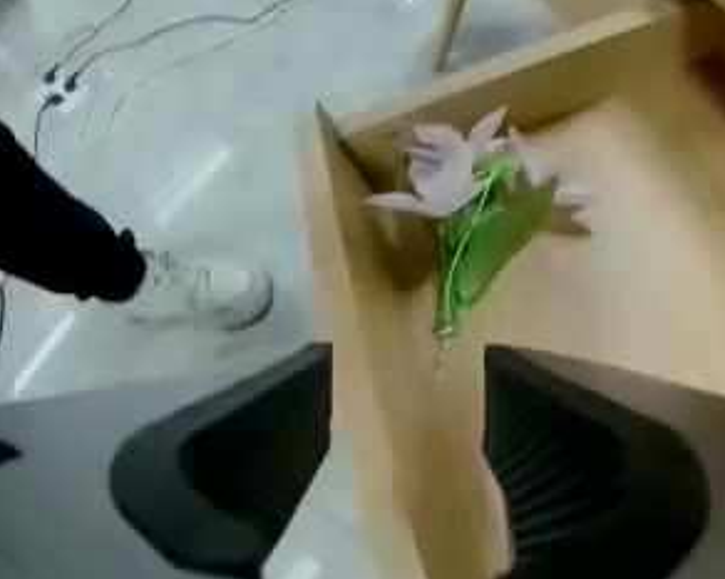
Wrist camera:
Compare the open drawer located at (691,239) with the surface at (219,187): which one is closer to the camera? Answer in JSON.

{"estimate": "open drawer located at (691,239)"}

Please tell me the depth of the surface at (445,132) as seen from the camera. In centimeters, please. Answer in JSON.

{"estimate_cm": 18.7}

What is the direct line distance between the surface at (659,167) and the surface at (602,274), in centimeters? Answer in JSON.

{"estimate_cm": 8.1}

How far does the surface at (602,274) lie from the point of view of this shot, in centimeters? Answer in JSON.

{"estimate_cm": 19.3}

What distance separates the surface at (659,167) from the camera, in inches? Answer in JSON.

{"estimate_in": 7.3}

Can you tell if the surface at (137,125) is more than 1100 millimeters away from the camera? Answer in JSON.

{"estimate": false}

